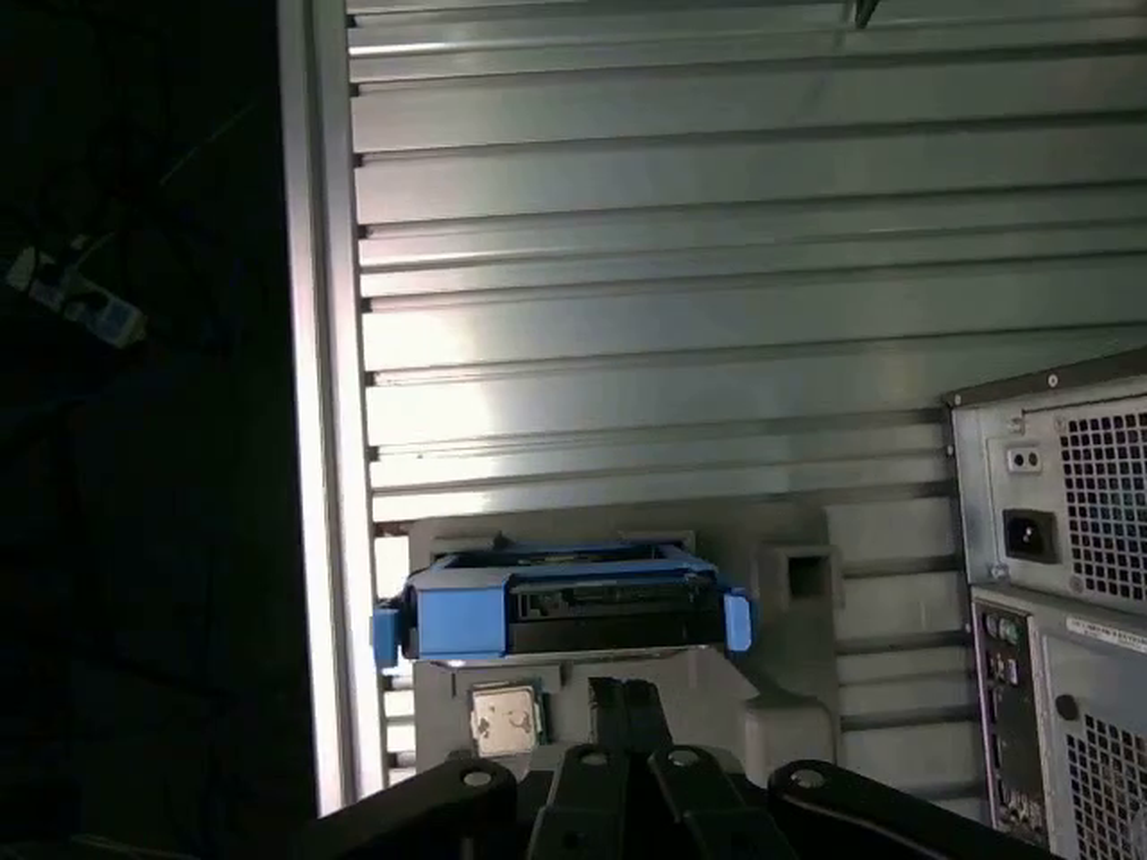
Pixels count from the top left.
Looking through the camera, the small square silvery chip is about 13.6 inches away.
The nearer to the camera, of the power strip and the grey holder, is the grey holder.
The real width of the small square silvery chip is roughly 1.3 inches.
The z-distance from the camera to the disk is 8.5 inches.
